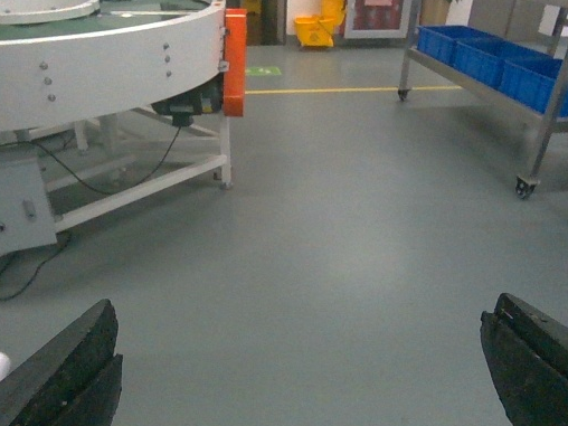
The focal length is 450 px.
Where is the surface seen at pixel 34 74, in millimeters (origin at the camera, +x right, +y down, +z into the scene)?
(-688, -383, 1205)

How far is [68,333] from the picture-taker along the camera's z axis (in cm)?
8.4

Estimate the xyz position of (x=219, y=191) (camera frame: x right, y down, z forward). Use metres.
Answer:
(-0.316, -0.105, 2.213)

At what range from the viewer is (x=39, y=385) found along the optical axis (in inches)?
2.78

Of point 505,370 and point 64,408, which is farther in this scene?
point 505,370

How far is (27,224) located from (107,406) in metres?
1.576

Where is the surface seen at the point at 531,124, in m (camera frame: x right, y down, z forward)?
(1.147, -0.412, 2.122)

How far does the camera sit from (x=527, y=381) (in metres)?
0.091

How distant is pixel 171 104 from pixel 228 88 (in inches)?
9.68

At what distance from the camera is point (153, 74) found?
143.5cm

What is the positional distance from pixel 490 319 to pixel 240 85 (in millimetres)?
1829

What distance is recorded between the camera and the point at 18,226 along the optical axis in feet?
4.744

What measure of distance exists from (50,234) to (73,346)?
1619 millimetres

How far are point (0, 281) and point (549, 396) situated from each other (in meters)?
1.890

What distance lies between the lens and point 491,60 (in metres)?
2.424

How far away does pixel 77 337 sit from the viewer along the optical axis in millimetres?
82

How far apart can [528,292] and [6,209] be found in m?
1.806

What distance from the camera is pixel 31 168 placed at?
1.381 meters

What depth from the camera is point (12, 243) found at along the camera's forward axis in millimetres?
1465
